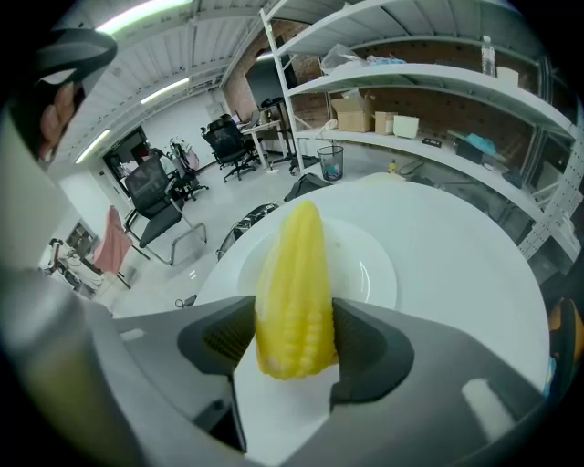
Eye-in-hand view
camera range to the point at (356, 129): 78 cm
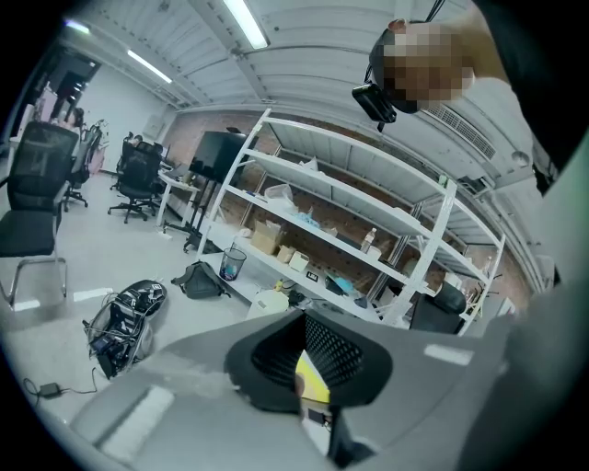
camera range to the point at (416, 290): 86 cm
